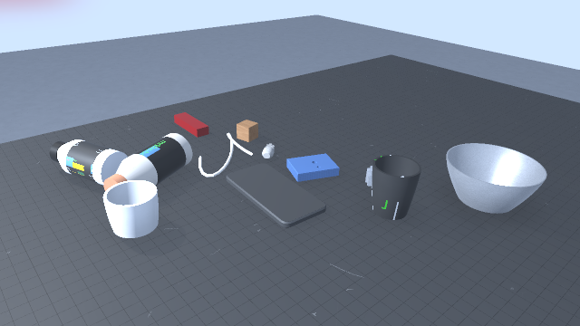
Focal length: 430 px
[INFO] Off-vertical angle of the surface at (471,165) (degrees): 26°
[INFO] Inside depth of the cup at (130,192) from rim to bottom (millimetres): 42 mm
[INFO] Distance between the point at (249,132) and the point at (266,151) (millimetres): 67 mm
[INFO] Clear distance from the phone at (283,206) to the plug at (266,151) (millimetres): 24 mm
